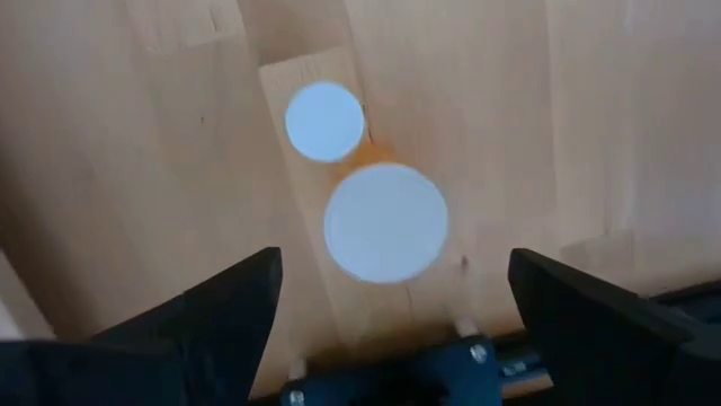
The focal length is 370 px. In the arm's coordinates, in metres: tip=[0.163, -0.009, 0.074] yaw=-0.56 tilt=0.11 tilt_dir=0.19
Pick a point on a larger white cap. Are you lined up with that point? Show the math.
Larger white cap: pixel (386, 221)
Going straight down, the gripper lands at: (382, 234)
Offset right in the picture: about 0.002 m
Offset up in the picture: about 0.005 m
Picture right, in the arm's axes = (cos(yaw), sin(yaw)) = (cos(-0.56), sin(-0.56)) = (0.847, -0.531)
Picture up, in the arm's axes = (-sin(yaw), cos(yaw)) = (0.531, 0.847)
Move = offset right * picture right + offset up * picture up = 0.002 * (0.847, -0.531) + 0.005 * (0.531, 0.847) = (0.004, 0.003) m
New position = tip + move = (0.163, -0.009) + (0.004, 0.003) = (0.167, -0.006) m
Length of the move = sqrt(0.004^2 + 0.003^2) = 0.005 m
Lined up (within 0.02 m)? 0.005 < 0.02, so yes
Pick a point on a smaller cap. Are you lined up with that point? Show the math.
Smaller cap: pixel (325, 121)
Going straight down, the gripper lands at: (382, 234)
Offset right in the picture: about -0.020 m
Offset up in the picture: about 0.039 m
Picture right, in the arm's axes = (cos(yaw), sin(yaw)) = (cos(-0.56), sin(-0.56)) = (0.847, -0.531)
Picture up, in the arm's axes = (-sin(yaw), cos(yaw)) = (0.531, 0.847)
Move = offset right * picture right + offset up * picture up = -0.020 * (0.847, -0.531) + 0.039 * (0.531, 0.847) = (0.004, 0.044) m
New position = tip + move = (0.163, -0.009) + (0.004, 0.044) = (0.167, 0.035) m
Length of the move = sqrt(0.004^2 + 0.044^2) = 0.044 m
Lined up (within 0.02 m)? 0.044 >= 0.02, so no
